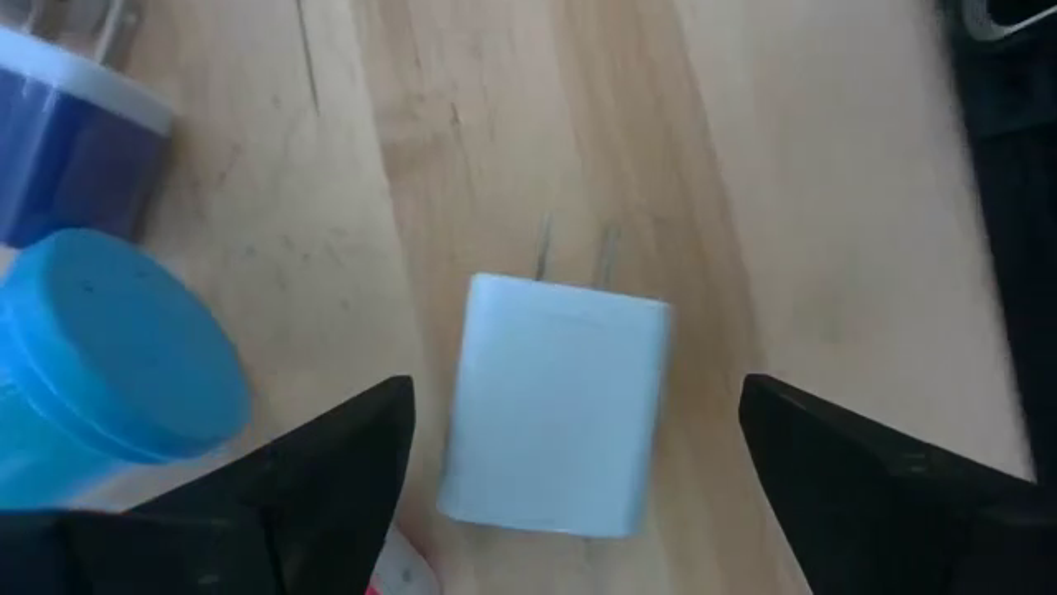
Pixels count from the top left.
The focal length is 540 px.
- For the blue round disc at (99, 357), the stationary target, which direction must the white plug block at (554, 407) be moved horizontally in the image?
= left
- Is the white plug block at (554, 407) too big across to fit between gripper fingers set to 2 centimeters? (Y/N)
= Y.
